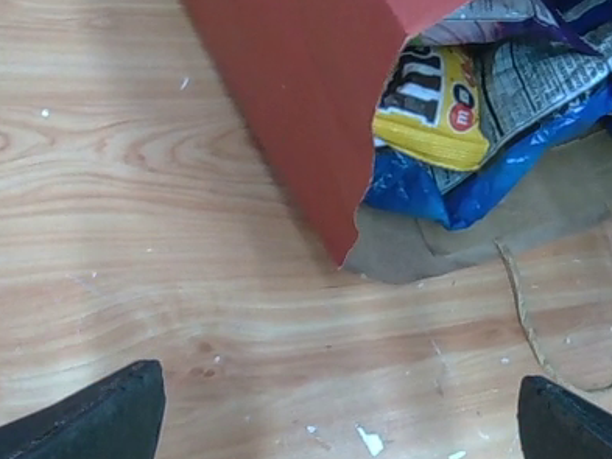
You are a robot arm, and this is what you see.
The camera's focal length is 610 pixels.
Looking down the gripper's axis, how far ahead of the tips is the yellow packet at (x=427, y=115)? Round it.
14 cm
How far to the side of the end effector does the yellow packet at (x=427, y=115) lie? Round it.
3 cm to the right
